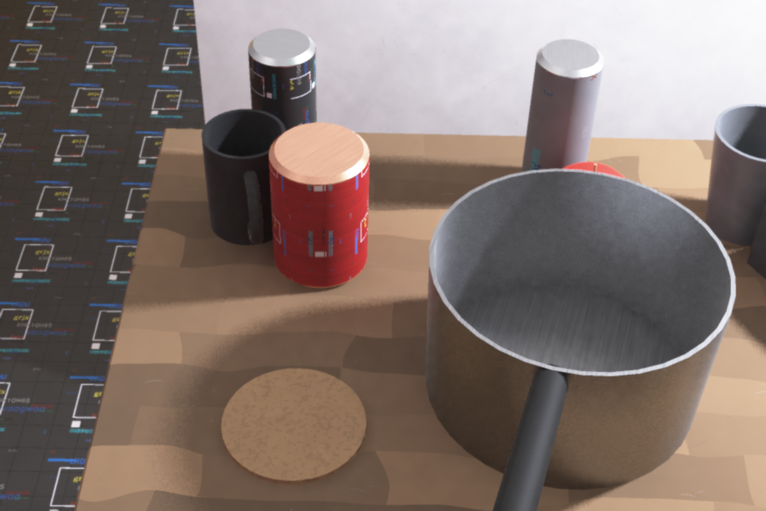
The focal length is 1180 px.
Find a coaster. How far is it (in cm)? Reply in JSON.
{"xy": [294, 425], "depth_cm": 80.8}
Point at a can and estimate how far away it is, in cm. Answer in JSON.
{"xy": [562, 104], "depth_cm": 92.7}
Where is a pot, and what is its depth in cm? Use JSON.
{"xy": [575, 309], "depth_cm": 89.9}
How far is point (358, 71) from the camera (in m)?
1.354
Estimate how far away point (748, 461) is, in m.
0.800
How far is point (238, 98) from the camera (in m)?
1.380
